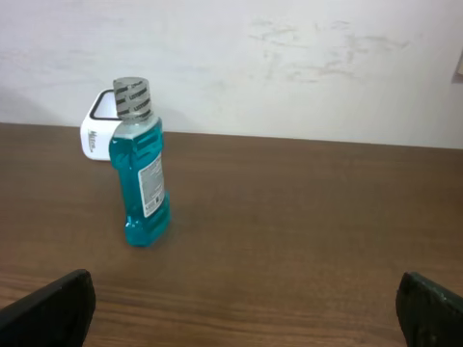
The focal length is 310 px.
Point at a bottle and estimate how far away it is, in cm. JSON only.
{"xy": [136, 144], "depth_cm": 28.7}
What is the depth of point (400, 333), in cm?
26.8
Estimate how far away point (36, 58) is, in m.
0.586
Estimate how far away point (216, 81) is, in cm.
58.5
